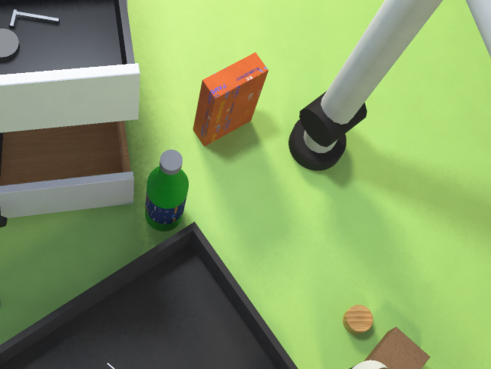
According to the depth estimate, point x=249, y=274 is 1.3 m from the camera.
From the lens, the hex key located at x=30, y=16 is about 0.9 m away.
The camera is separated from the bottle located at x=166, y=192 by 1.1 m.
